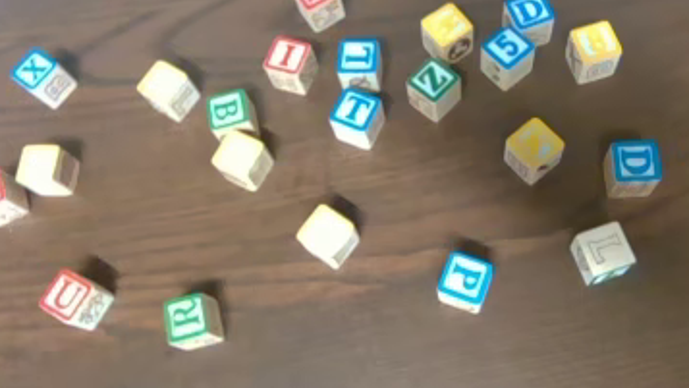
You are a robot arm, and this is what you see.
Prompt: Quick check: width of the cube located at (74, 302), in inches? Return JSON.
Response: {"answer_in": 1.6}

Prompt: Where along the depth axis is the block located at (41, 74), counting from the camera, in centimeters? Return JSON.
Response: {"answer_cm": 50.3}

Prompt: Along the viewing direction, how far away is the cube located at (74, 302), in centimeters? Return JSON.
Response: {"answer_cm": 43.7}

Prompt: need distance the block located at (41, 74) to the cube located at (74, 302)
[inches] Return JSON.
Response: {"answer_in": 7.8}

